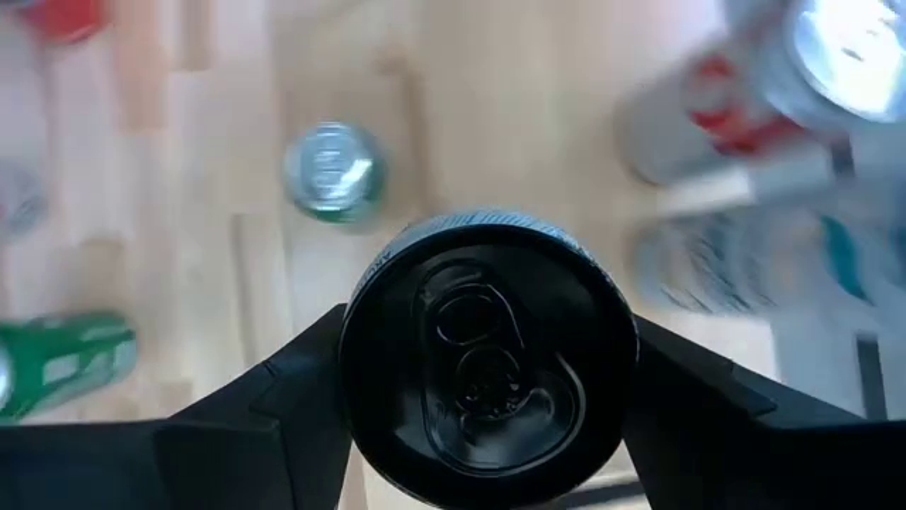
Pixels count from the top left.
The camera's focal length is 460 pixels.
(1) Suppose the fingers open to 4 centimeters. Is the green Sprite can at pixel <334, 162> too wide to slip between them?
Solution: yep
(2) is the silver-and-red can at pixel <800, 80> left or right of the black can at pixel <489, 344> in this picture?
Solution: right
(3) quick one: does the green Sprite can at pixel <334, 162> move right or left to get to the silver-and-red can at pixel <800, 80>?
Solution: right
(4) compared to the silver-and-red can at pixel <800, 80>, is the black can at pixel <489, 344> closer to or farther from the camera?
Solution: closer
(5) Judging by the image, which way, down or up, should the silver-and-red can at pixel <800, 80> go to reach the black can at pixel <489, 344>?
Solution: down
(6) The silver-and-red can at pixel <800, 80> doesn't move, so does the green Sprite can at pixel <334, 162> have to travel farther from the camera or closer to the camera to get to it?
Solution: closer
